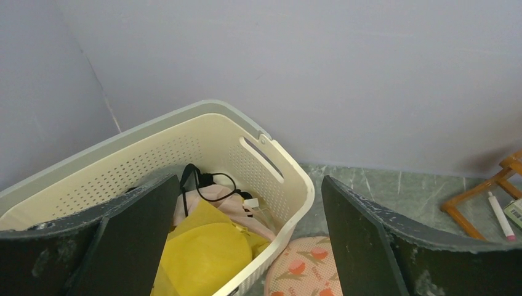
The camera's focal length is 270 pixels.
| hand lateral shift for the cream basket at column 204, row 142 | Left: 0.10m. |
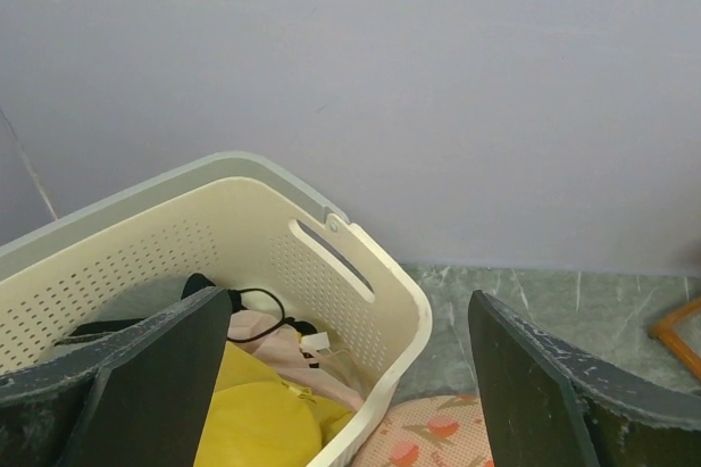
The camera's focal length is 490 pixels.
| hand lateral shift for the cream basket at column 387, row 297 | Right: 0.02m. |
